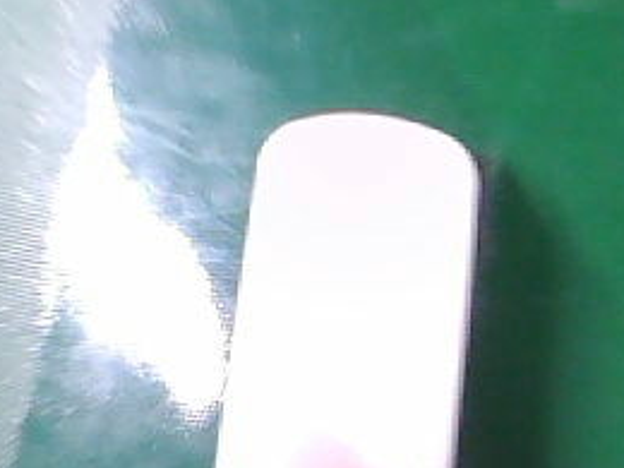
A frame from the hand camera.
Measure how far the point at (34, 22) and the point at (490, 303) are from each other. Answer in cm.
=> About 12.4 cm.
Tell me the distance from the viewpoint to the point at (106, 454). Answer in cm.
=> About 26.2 cm.
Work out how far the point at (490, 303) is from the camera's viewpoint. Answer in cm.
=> About 25.4 cm.
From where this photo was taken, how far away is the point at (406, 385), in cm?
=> About 20.0 cm.
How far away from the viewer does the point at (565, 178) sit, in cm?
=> About 25.5 cm.
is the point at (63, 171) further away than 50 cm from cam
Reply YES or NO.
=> NO.
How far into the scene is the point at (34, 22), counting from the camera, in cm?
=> About 27.7 cm.
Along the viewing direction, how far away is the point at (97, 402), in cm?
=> About 26.4 cm.
